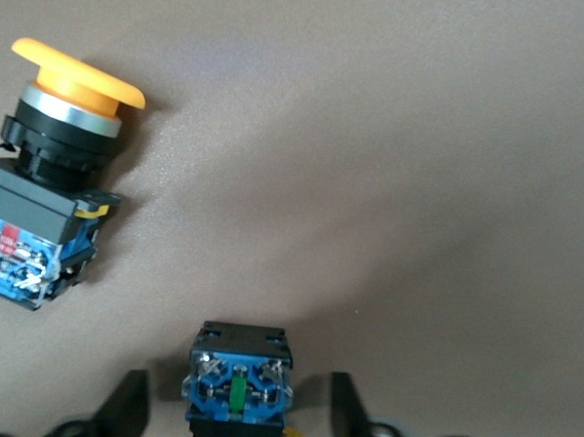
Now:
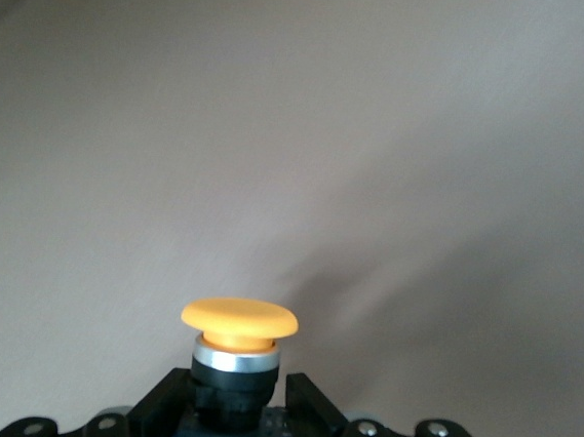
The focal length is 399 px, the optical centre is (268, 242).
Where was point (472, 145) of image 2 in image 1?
out of view
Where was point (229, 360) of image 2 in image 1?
moved
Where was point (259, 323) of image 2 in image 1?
moved
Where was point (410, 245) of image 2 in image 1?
out of view
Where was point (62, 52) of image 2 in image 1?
out of view
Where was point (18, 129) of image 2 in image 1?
out of view
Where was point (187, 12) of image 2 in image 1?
out of view
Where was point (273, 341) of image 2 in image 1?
moved
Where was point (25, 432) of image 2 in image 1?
on the gripper
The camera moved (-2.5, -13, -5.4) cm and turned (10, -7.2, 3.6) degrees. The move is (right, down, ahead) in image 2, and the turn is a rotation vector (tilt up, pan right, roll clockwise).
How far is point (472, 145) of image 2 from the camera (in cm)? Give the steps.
Same point in image 1: out of view, so can't triangulate
Depth ≈ 20.1 cm
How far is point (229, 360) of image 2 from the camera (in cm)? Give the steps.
Same point in image 1: it moved, so can't triangulate
Depth ≈ 12.2 cm
